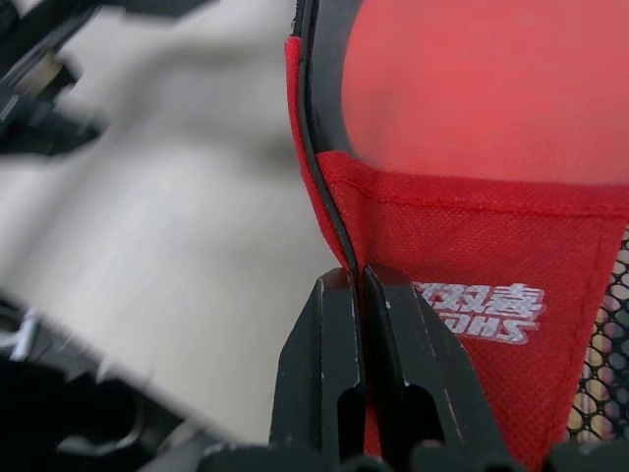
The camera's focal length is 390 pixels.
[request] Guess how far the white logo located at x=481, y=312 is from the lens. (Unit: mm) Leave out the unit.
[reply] 95
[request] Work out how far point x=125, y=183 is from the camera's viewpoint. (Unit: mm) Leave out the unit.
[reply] 230
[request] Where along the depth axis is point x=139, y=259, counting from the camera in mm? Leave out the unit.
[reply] 206
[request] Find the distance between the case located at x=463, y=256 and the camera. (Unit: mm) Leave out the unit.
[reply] 102
